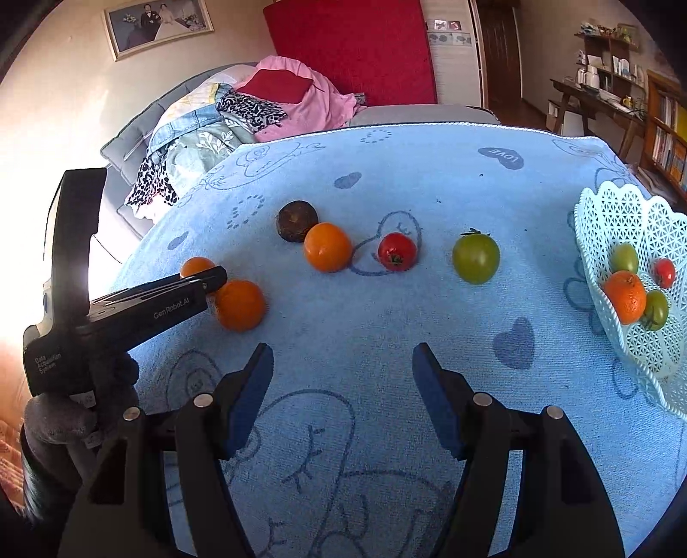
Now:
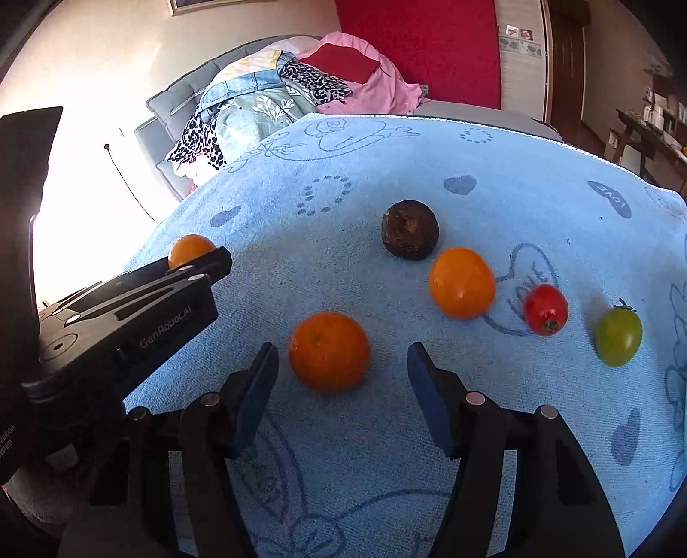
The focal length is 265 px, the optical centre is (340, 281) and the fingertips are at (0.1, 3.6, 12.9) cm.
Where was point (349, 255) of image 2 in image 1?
[258, 247]
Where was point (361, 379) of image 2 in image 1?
[257, 317]
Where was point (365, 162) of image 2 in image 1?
[277, 180]
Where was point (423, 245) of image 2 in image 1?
[304, 229]
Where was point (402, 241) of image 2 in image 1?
[289, 229]
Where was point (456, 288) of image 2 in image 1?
[317, 249]
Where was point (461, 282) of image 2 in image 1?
[320, 245]
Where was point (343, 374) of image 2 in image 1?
[244, 314]
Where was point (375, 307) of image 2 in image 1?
[273, 275]
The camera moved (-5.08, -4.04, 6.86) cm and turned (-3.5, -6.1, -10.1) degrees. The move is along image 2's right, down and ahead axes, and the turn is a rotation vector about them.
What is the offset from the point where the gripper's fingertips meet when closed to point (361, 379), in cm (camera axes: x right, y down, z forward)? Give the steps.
Match in image 1: (257, 317)
Lens distortion: small
Corrected for the turn = (257, 317) rotated by (3.5, 6.1, 10.1) degrees = (284, 288)
Disparity in y = 288 - 379 = -91 px
Pixels from centre = 288 - 281 = 7 px
Depth = (focal length * move down - pixels from centre * move ahead) / disparity = (265 * (-4.04) - 7 * 6.86) / (-91) = (-1070.6 - 48.02) / (-91) = -1118.62 / (-91) = 12.3 cm
Right of the camera ~ 1.0 cm
Down from the camera ~ 4.8 cm
Offset = (right, down, depth) - fingertips = (1.0, 4.8, 12.3) - (0.1, 3.6, 12.9) = (0.9, 1.2, -0.6) cm
Is that point where the fingertips would close? yes
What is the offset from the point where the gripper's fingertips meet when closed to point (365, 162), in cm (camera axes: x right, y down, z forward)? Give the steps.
Match in image 1: (277, 180)
Lens distortion: too large to triangulate
Depth by eye ~ 26.8 cm
Right of the camera ~ 2.8 cm
Down from the camera ~ -13.0 cm
Offset = (right, down, depth) - fingertips = (2.8, -13.0, 26.8) - (0.1, 3.6, 12.9) = (2.7, -16.6, 13.9) cm
Is that point where the fingertips would close? no
